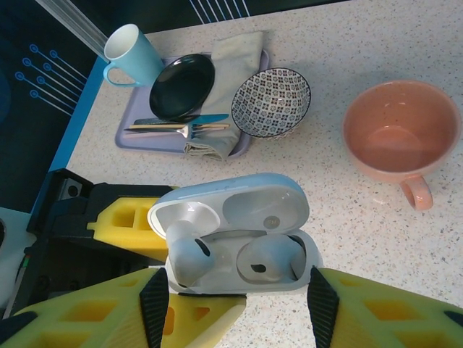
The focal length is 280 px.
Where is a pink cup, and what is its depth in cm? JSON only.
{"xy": [398, 133], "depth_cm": 37.3}
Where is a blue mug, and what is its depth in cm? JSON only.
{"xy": [131, 55], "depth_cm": 52.7}
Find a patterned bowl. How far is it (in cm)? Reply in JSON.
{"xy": [271, 101], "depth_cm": 46.0}
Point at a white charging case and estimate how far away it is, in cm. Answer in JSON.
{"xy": [239, 217], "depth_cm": 10.6}
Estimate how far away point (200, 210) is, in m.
0.104
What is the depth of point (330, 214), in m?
0.380
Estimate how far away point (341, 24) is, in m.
0.480
